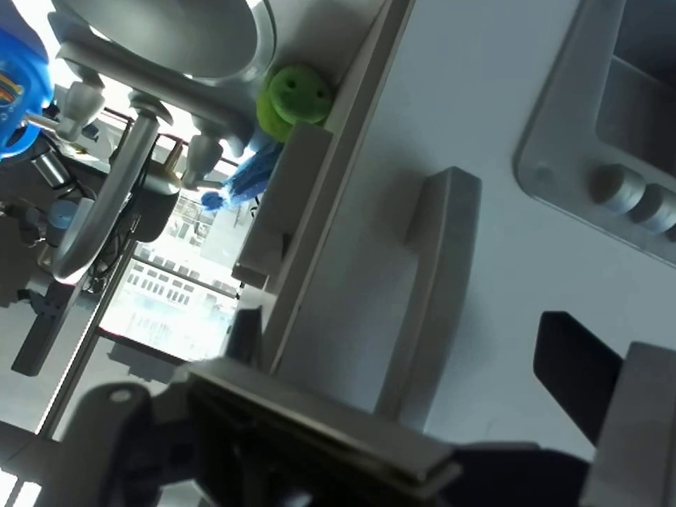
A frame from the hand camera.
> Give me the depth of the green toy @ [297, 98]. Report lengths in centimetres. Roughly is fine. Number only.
29
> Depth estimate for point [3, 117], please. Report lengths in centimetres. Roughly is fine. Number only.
38
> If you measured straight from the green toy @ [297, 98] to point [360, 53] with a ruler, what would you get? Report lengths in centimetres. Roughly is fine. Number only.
5
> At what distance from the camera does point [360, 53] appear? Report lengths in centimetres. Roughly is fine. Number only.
25
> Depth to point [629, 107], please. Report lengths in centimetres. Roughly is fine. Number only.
27
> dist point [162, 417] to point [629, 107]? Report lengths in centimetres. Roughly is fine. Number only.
26
